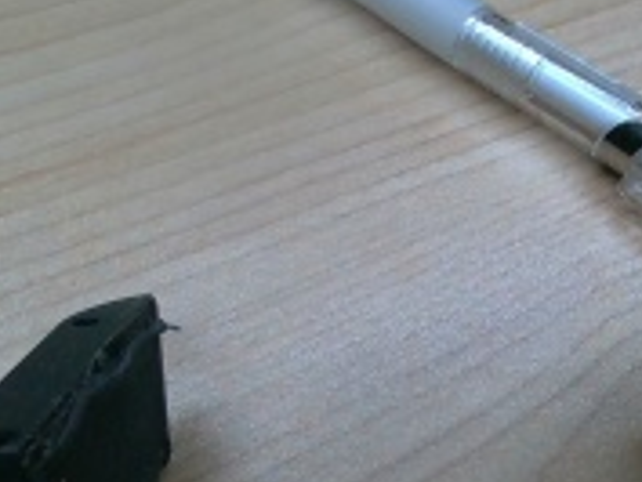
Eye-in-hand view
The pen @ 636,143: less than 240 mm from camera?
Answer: yes
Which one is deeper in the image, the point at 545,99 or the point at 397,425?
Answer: The point at 545,99 lies farther out.
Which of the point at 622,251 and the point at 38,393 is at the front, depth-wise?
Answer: the point at 38,393
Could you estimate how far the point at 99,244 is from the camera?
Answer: Maybe 123 mm.
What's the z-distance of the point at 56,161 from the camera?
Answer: Around 133 mm.
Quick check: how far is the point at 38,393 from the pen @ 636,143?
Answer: Looks like 94 mm.
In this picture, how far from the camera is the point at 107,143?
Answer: Somewhere near 135 mm.
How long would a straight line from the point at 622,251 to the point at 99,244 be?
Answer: ~81 mm
